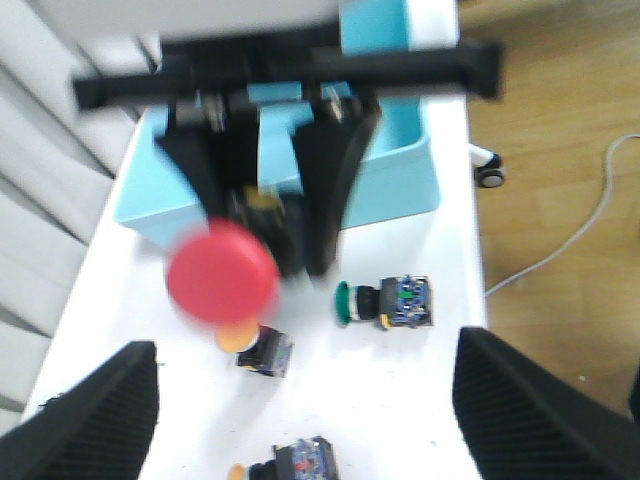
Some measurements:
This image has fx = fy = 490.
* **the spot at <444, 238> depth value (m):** 0.43
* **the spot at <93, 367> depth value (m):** 0.51
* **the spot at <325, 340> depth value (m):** 0.43
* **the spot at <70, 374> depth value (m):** 0.52
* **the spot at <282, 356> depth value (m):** 0.42
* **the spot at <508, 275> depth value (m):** 1.13
